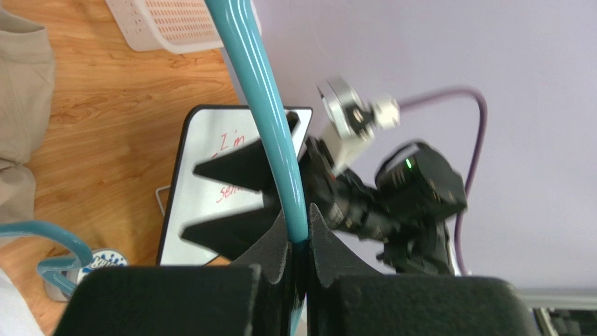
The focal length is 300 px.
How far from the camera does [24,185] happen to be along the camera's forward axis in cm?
32.0

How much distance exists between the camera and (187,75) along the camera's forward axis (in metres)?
0.635

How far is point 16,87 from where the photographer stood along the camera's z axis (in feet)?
1.067

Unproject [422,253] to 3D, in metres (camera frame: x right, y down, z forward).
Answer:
(0.122, 0.084, 0.307)

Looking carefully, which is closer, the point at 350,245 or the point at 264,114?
the point at 264,114

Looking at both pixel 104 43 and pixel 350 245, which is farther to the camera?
pixel 350 245

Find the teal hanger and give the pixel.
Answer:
(269,119)

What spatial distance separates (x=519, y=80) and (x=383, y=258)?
49.5 cm

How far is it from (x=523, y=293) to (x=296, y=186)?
0.867 metres

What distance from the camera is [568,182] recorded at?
2.003 ft

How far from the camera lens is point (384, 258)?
1.096 ft

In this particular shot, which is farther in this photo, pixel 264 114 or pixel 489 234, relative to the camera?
pixel 489 234

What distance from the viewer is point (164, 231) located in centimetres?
40.2

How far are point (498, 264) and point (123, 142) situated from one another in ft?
2.773

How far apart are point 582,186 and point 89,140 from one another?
0.896 m

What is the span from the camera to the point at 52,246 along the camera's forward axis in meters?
0.375

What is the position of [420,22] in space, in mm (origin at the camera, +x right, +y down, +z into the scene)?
(239, -301, 610)

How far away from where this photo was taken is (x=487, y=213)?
691 mm
